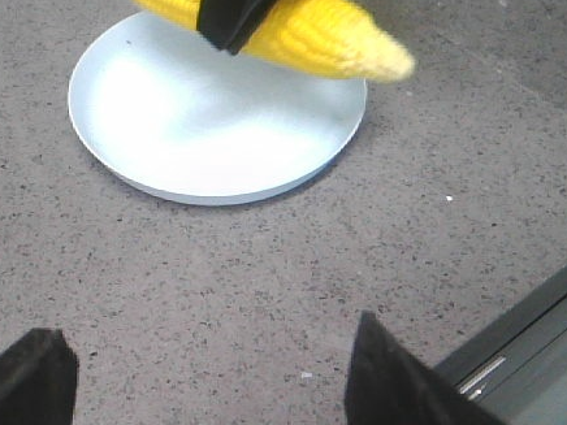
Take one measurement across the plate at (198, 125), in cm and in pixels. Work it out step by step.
Physical span ≈ 17.1 cm
Edges: (70, 78), (331, 160)
Apparent span = √((331 - 70)² + (160 - 78)²) = 274 px
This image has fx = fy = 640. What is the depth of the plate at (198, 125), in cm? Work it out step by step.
Distance from the camera = focal length × physical span / apparent span = 640 × 17.1 / 274 = 39.9 cm
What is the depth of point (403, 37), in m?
0.446
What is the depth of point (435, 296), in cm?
32.0
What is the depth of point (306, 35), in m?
0.325
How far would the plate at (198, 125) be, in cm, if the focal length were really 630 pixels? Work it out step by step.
Distance from the camera = focal length × physical span / apparent span = 630 × 17.1 / 274 = 39.3 cm
